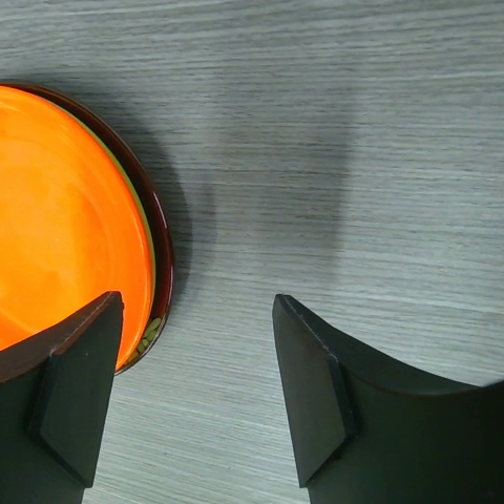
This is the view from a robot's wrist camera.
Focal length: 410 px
Which half of the frame is the better place to drop a tool that must not touch the part of the dark red plate at (x=163, y=242), left or right?
[A] left
[B] right
B
Cutting the print down the middle and keeping only the right piece, would you still have most of the orange plate at (x=23, y=242)?
[A] no
[B] yes
A
Is a small leftward camera yaw a good way to centre the orange plate at (x=23, y=242)?
[A] no
[B] yes
B
